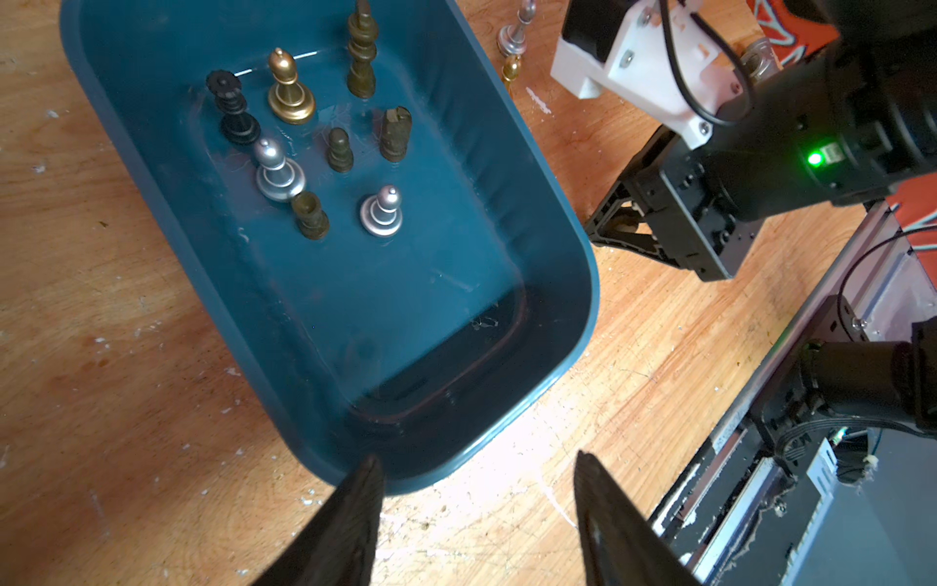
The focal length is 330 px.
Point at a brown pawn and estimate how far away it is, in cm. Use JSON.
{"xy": [307, 206], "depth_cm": 17.0}
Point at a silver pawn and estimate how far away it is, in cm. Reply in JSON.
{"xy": [281, 177], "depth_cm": 17.9}
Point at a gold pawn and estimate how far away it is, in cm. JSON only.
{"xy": [291, 100], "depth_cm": 19.0}
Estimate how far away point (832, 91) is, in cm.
12.7
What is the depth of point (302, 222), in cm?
17.8
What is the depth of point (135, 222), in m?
0.17
